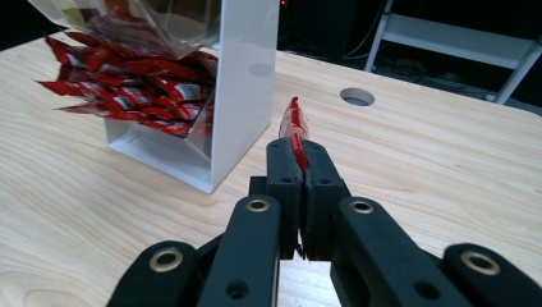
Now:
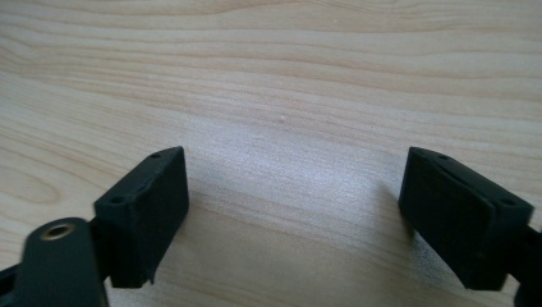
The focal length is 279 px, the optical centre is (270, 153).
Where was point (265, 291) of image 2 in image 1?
out of view
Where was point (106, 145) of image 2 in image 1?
out of view
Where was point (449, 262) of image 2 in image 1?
on the gripper
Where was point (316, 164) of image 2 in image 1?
out of view
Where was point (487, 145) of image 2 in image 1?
out of view
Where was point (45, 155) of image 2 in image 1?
out of view
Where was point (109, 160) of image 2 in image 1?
out of view
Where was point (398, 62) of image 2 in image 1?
out of view
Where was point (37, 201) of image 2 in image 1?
out of view
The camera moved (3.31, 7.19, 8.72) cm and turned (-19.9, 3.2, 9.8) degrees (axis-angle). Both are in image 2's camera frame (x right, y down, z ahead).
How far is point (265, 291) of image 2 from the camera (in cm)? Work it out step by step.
In image 1: out of view, so can't triangulate
Estimated depth ≈ 9.0 cm
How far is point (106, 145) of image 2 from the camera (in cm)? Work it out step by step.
In image 1: out of view, so can't triangulate
Estimated depth ≈ 11.5 cm
